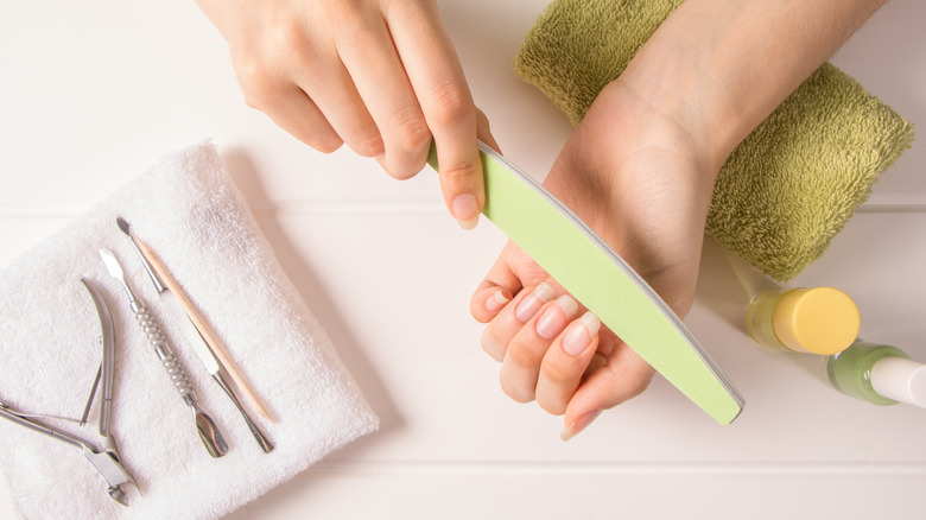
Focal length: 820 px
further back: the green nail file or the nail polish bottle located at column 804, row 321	the nail polish bottle
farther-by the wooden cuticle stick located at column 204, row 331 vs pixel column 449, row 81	87 millimetres
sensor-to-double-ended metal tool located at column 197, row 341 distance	370 millimetres
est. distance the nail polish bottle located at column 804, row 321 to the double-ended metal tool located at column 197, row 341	263 millimetres
